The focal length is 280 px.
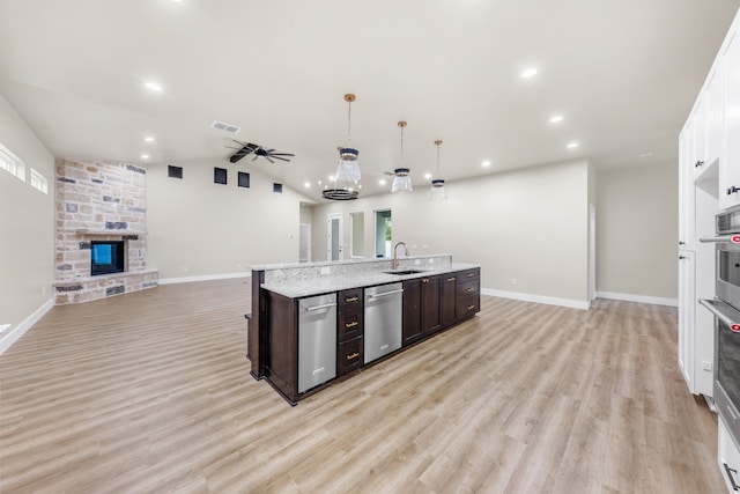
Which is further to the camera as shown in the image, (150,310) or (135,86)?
(150,310)

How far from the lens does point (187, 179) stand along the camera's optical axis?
8219mm

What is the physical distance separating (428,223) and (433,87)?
17.6 feet

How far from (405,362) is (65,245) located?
740cm

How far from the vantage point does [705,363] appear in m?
2.35

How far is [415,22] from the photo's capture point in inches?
80.9

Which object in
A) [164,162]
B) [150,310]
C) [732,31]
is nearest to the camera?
[732,31]

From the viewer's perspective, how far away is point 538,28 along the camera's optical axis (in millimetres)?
2094

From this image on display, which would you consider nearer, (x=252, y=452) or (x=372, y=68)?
(x=252, y=452)

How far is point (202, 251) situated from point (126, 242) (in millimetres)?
1841

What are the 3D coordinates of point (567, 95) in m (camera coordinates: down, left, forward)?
(-1.68, -2.18, 3.07)

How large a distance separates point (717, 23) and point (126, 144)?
8.40 m

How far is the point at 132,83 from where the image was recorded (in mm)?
2926

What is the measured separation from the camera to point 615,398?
7.89ft

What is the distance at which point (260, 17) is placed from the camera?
204 cm

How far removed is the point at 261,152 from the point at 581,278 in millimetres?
7378

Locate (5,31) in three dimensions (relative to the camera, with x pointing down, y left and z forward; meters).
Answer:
(-1.72, 2.92, 2.22)

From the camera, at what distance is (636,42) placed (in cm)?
224

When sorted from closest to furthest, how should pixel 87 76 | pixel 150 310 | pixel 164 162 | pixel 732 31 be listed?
pixel 732 31, pixel 87 76, pixel 150 310, pixel 164 162

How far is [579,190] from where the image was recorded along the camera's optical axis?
543 cm

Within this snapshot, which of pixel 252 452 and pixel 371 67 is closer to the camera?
pixel 252 452

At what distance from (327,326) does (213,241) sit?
25.6ft

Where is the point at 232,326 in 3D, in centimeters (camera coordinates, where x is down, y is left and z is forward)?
(121, 208, 421)
